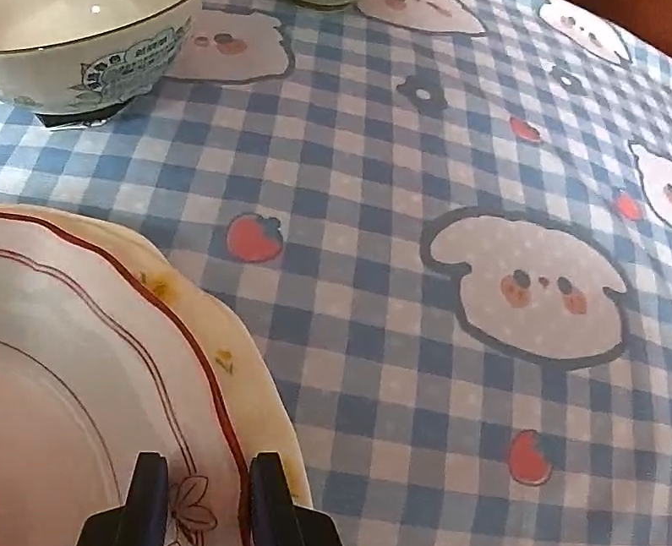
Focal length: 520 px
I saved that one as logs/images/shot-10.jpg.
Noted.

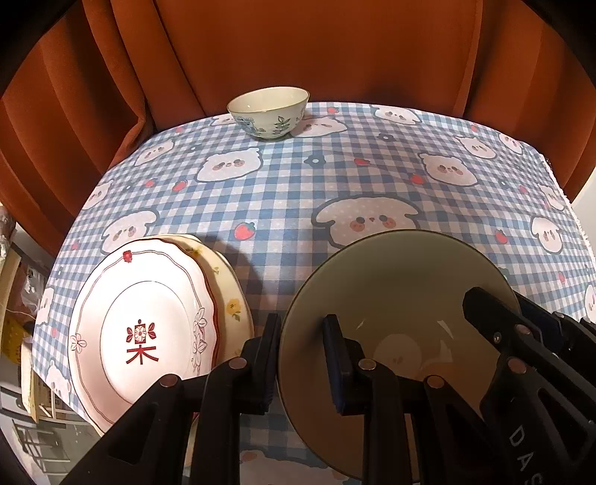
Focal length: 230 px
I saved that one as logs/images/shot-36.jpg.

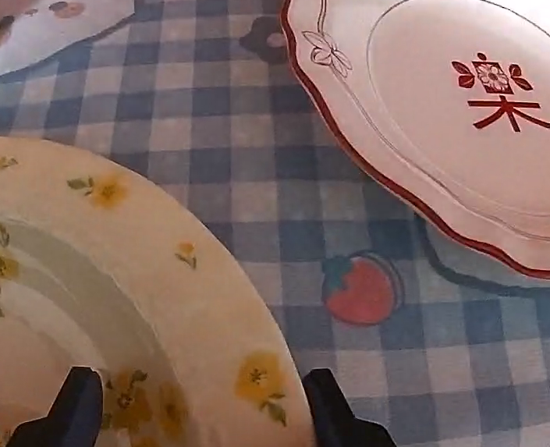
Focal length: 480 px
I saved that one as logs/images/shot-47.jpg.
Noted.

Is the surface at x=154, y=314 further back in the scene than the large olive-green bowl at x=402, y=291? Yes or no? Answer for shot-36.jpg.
yes

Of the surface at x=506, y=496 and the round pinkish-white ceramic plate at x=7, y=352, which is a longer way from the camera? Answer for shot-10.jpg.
surface at x=506, y=496

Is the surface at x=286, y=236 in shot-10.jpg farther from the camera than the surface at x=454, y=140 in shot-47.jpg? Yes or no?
yes

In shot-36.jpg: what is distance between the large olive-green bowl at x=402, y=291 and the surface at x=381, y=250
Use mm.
31

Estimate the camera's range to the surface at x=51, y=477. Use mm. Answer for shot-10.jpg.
119

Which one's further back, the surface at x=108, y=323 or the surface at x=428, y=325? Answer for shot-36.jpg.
surface at x=108, y=323

